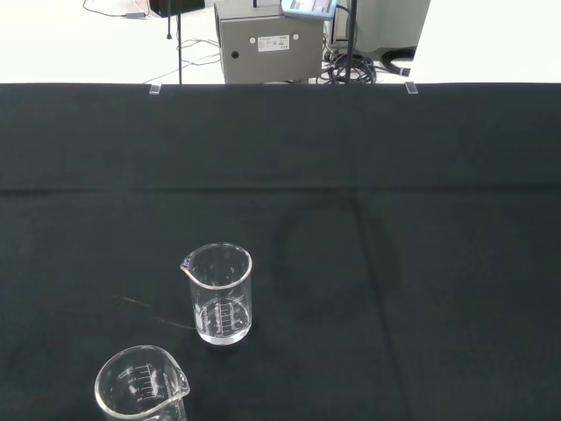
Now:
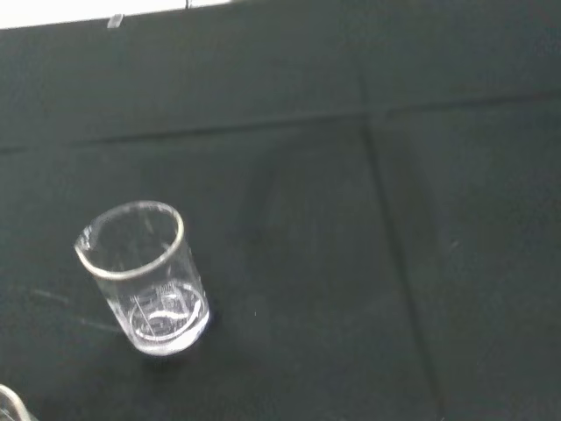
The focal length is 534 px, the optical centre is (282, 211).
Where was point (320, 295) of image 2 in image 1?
[325, 313]
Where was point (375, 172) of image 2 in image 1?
[361, 232]
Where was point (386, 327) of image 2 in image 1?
[368, 337]
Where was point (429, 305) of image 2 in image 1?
[396, 325]
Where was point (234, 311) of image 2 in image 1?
[268, 320]
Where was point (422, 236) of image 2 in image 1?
[392, 279]
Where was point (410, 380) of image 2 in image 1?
[383, 370]
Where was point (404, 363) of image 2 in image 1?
[380, 359]
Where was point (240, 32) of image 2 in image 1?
[257, 111]
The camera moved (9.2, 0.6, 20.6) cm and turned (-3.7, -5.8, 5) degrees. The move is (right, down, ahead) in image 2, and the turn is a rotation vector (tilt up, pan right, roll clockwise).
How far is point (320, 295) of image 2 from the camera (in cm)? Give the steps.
Same point in image 1: (325, 313)
Lens distortion: small
Corrected for the turn = (325, 313) rotated by (3.7, 5.8, -5) degrees = (387, 272)
Shift in x = 387 - 320 = 67 px
Pixels from centre = 387 - 282 = 105 px
Depth = (focal length * move right - pixels from centre * move ahead) / shift = (534 * 9.2 - 105 * 20.6) / 67 = (4912.8 - 2163) / 67 = 2749.8 / 67 = 41.0 cm
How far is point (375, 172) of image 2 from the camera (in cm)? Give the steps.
Same point in image 1: (361, 232)
Lens distortion: small
Corrected for the turn = (361, 232) rotated by (3.7, 5.8, -5) degrees = (417, 188)
Shift in x = 417 - 375 = 42 px
Pixels from centre = 417 - 282 = 135 px
Depth = (focal length * move right - pixels from centre * move ahead) / shift = (534 * 9.2 - 135 * 20.6) / 42 = (4912.8 - 2781) / 42 = 2131.8 / 42 = 50.8 cm
